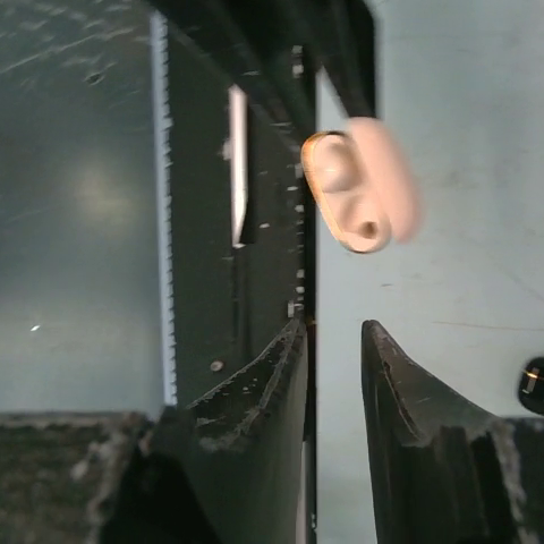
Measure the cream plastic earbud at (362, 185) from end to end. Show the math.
True span ~ 4.9 cm
Edges: (340, 133), (387, 242)
Span in pixels = sqrt((387 - 340)**2 + (242 - 133)**2) = 119 px
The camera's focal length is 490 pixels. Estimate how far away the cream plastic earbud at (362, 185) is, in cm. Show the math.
Distance from the camera = focal length * true span / span in pixels = 490 * 4.9 / 119 = 20.2 cm
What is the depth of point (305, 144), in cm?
21.1
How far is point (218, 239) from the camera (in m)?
0.418
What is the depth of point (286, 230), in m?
0.408
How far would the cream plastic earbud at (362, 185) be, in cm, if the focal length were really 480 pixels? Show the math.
Distance from the camera = focal length * true span / span in pixels = 480 * 4.9 / 119 = 19.8 cm
